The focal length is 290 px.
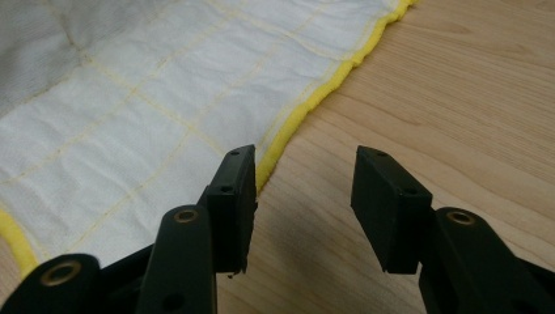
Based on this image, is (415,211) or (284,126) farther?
(284,126)

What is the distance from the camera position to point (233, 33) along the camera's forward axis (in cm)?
18.2

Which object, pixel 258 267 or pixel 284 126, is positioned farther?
pixel 284 126

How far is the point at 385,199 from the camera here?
0.242ft

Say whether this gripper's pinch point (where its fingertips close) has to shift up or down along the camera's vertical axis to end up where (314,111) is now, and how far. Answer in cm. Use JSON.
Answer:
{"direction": "up", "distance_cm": 3.1}

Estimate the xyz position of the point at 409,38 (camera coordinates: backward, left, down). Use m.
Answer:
(-0.184, -0.086, -0.077)

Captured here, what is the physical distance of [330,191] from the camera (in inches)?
5.07

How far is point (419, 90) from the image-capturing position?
0.161 metres

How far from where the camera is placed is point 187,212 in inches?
2.75

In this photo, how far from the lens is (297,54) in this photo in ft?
0.564

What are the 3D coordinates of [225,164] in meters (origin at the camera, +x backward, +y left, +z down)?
(-0.088, 0.016, 0.002)

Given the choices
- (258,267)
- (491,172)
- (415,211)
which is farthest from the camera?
(491,172)

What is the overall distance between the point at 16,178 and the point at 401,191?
16.5 cm

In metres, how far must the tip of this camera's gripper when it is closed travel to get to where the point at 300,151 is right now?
0.029

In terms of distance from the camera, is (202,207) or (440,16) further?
(440,16)

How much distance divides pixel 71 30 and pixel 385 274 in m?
0.237

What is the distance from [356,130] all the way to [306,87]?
3.7 cm

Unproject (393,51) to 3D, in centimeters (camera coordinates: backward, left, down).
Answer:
(-17.8, -7.3, -6.6)

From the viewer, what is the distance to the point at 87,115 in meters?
0.152

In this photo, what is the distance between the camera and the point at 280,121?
0.148m

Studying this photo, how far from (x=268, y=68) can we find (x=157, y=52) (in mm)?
71

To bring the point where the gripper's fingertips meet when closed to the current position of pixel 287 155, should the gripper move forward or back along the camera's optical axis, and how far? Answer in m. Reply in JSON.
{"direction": "forward", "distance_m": 0.027}

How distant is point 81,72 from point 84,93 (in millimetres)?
19

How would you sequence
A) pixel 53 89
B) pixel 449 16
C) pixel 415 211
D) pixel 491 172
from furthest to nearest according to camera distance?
pixel 449 16
pixel 53 89
pixel 491 172
pixel 415 211

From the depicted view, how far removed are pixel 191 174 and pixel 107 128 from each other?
2.19 inches

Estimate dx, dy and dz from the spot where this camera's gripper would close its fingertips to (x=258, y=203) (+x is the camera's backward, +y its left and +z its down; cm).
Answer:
(-1.4, 1.7, 1.4)

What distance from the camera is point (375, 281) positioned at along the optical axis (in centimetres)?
10.9
